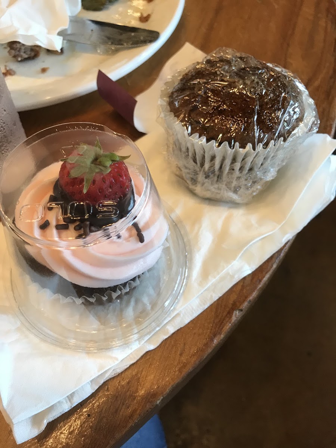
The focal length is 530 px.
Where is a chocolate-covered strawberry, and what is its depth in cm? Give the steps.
Location: (96, 181)
Opposite edges: (65, 157), (130, 209)
Size in pixels = sqrt((130 - 65)^2 + (209 - 157)^2) = 83 px
True size ≈ 3.9 cm
Distance from the camera = focal length * true size / size in pixels = 530 * 3.9 / 83 = 24.9 cm
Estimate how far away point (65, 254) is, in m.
0.250
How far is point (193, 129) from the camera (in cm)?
29.1
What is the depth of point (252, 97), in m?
0.291
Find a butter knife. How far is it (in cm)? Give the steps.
Location: (106, 34)
Opposite edges: (60, 31), (156, 38)
Size in pixels = sqrt((156 - 60)^2 + (38 - 31)^2) = 96 px
True size ≈ 6.6 cm
Distance from the camera = focal length * true size / size in pixels = 530 * 6.6 / 96 = 36.4 cm
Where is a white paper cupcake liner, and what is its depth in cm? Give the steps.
Location: (224, 159)
Opposite edges: (166, 152), (294, 152)
Size in pixels = 294 - 166 = 128 px
True size ≈ 7.2 cm
Distance from the camera = focal length * true size / size in pixels = 530 * 7.2 / 128 = 29.8 cm
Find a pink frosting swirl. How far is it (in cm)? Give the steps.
Location: (98, 254)
Opposite edges: (15, 219), (159, 255)
Size in pixels = sqrt((159 - 15)^2 + (255 - 219)^2) = 148 px
True size ≈ 7.2 cm
Distance from the camera = focal length * true size / size in pixels = 530 * 7.2 / 148 = 25.8 cm
